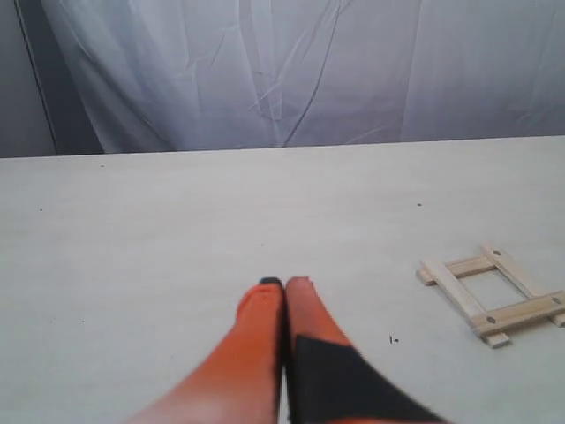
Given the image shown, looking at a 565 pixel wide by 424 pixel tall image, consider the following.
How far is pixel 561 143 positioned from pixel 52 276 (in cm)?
79.5

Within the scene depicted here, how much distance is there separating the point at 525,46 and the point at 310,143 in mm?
429

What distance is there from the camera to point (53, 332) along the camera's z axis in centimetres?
38.7

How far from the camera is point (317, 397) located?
2.56 inches

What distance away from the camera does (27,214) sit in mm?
542

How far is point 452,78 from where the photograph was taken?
82.5 cm

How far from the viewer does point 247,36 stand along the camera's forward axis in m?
0.75

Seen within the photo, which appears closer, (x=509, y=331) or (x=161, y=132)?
(x=509, y=331)

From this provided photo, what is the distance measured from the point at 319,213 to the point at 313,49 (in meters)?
0.35

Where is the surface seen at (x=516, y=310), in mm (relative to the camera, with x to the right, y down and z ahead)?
(215, 108, 400)

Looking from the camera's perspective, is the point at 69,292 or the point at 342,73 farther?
the point at 342,73

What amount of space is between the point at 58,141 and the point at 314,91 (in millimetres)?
638

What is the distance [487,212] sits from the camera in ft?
1.85

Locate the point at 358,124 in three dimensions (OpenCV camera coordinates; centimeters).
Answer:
(15.4, -13.3, 85.8)

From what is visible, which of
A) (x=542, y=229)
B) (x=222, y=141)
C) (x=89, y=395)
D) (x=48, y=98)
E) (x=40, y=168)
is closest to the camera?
(x=89, y=395)

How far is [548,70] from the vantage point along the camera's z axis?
0.83 metres

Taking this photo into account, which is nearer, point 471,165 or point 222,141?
point 471,165

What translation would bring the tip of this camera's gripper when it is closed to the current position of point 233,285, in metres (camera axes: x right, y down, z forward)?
(-0.049, 0.062, 0.319)

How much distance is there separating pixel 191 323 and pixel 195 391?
35.0 cm

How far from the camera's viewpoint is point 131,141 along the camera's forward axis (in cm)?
94.8

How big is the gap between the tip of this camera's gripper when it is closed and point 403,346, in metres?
0.30

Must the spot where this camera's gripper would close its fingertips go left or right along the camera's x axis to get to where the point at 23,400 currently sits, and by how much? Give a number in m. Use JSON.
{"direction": "left", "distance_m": 0.197}

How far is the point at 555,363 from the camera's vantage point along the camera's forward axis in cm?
36.7

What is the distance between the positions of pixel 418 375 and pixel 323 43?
22.92 inches

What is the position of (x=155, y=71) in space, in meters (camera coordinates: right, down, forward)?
(-0.228, -0.221, 0.798)

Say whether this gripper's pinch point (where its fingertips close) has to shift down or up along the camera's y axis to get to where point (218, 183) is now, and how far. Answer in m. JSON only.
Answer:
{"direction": "up", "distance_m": 0.045}

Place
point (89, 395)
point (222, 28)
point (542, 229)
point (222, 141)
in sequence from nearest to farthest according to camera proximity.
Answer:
point (89, 395), point (542, 229), point (222, 28), point (222, 141)
